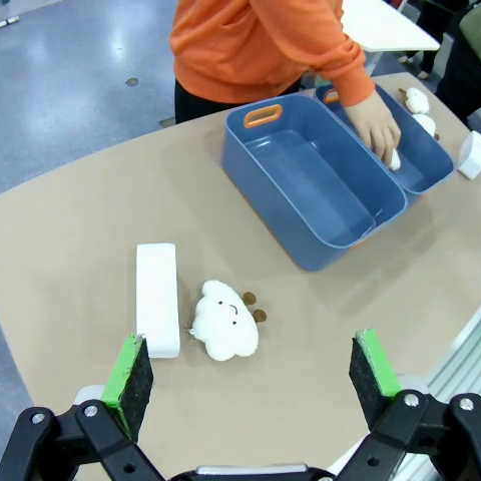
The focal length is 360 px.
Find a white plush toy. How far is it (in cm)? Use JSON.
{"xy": [224, 325], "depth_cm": 43.6}
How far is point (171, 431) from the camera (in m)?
0.40
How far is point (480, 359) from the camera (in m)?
0.72
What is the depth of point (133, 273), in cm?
48.4
